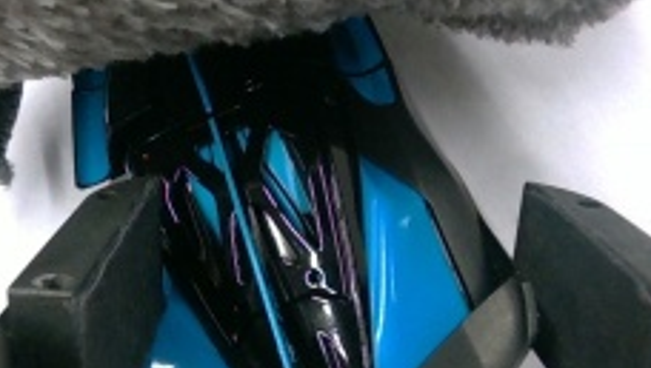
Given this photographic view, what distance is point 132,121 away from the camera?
101mm

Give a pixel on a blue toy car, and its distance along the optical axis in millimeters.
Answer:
(286, 263), 89 millimeters

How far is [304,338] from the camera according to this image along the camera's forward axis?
8.6 cm

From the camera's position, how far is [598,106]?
0.136 metres

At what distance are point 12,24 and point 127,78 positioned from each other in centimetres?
4.3

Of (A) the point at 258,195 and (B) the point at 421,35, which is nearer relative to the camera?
(A) the point at 258,195

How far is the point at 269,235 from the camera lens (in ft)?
0.297

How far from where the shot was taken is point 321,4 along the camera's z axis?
8.2cm

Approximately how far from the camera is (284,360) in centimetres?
8.5

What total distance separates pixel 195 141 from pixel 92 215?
2.2 cm

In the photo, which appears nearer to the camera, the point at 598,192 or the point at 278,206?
the point at 278,206

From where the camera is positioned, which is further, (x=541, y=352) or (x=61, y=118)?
(x=61, y=118)

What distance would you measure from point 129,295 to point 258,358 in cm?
2.0

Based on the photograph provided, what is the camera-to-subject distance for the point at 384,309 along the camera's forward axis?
86mm

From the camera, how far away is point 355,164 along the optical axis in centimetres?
9.3

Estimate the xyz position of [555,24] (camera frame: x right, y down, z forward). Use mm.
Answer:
(39, -27, 108)

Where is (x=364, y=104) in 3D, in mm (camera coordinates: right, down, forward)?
(6, -12, 96)

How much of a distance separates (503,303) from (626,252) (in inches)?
0.72
